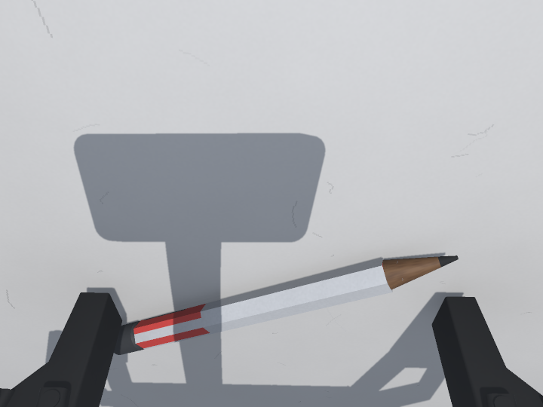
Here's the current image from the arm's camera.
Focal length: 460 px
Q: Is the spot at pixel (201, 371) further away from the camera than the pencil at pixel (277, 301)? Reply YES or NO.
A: YES
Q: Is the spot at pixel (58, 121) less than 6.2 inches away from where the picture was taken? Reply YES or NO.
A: YES
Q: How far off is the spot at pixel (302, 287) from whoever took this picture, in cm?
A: 12.9 centimetres, roughly.
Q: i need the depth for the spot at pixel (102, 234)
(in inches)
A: 4.8 inches.
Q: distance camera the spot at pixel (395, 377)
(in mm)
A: Estimated at 187 millimetres.
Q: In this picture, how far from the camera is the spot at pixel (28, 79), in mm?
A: Approximately 87 millimetres.
